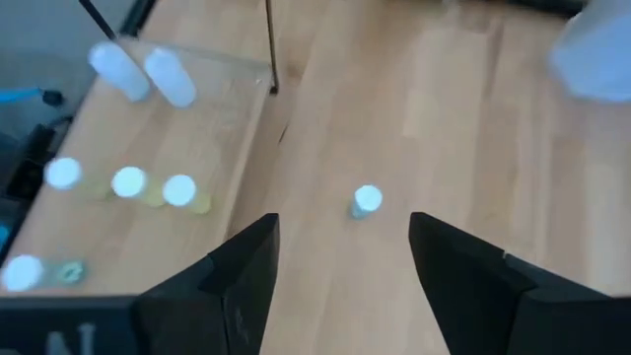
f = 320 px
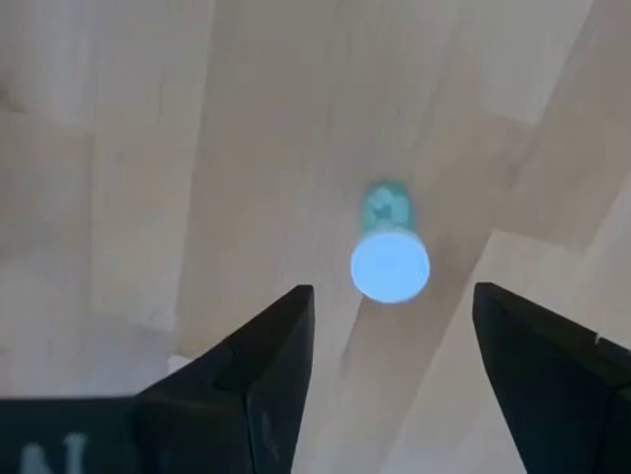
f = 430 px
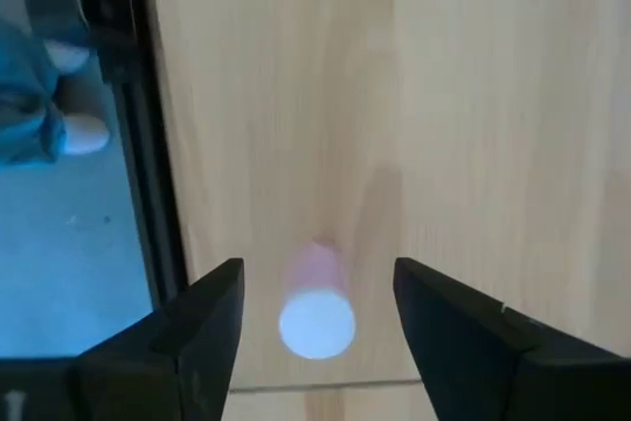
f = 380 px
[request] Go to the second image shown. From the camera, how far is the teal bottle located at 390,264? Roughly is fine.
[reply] about 139mm
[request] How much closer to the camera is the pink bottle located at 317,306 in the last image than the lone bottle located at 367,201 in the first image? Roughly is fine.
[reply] 183mm
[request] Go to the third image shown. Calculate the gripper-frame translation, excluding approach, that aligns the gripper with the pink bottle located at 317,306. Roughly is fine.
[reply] 2mm left / 22mm down
